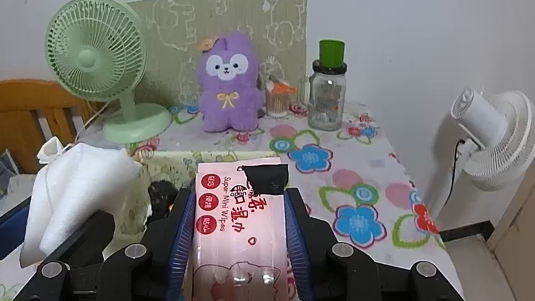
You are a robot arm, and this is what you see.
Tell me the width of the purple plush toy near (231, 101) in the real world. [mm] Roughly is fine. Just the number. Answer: 123
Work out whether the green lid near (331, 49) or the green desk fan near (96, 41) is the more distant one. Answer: green lid
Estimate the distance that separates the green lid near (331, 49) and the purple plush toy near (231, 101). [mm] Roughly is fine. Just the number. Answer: 228
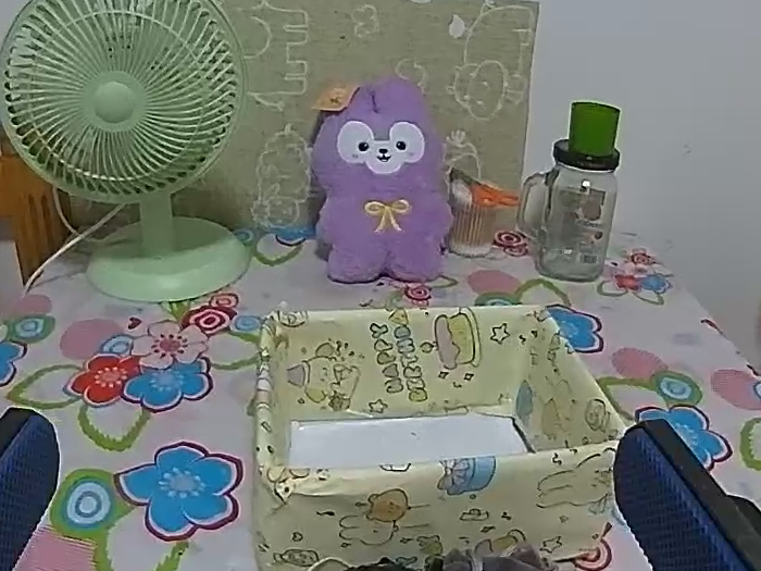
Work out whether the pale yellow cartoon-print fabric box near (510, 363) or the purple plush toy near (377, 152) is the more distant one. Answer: purple plush toy
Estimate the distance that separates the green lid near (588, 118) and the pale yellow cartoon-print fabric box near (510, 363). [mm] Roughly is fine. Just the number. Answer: 302
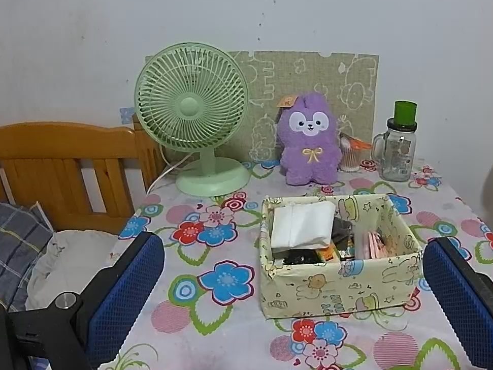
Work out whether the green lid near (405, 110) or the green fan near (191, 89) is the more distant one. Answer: green lid
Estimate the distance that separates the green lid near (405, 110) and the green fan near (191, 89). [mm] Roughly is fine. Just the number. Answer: 454
